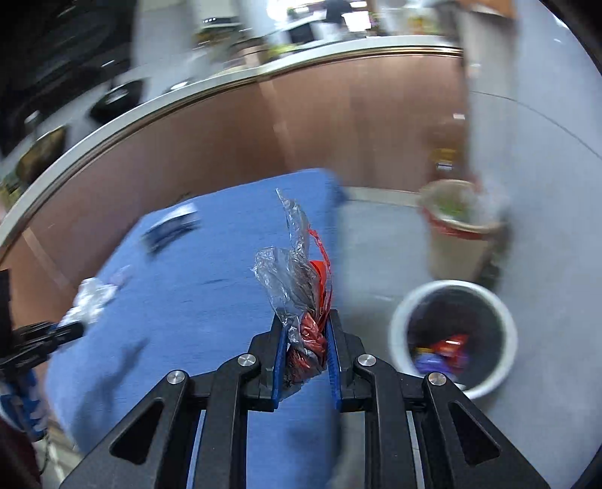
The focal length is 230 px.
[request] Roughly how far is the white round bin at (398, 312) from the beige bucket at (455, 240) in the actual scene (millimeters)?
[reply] ~331mm
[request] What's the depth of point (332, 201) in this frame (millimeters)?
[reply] About 363mm.
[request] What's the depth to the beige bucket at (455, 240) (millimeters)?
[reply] I'd estimate 566mm.
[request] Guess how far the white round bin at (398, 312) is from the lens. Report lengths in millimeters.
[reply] Around 411mm.
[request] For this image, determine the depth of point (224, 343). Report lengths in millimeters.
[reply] I'd say 218mm.
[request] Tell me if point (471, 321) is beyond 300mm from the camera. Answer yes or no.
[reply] Yes
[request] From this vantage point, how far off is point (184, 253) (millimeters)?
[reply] Point (184, 253) sits about 368mm away.
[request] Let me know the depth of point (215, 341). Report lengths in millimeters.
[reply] Maybe 223mm.
